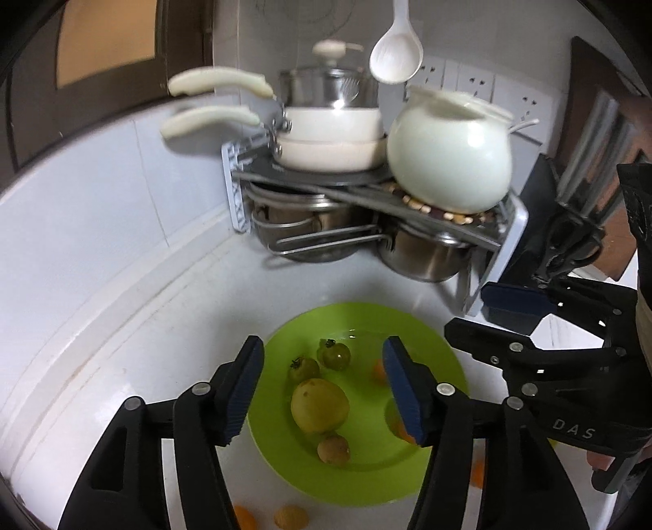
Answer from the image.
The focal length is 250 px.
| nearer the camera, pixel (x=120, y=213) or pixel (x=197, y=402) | pixel (x=197, y=402) |
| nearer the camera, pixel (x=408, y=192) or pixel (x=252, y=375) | pixel (x=252, y=375) |
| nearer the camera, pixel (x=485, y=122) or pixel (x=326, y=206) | pixel (x=485, y=122) |
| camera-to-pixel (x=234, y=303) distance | 31.4 cm |
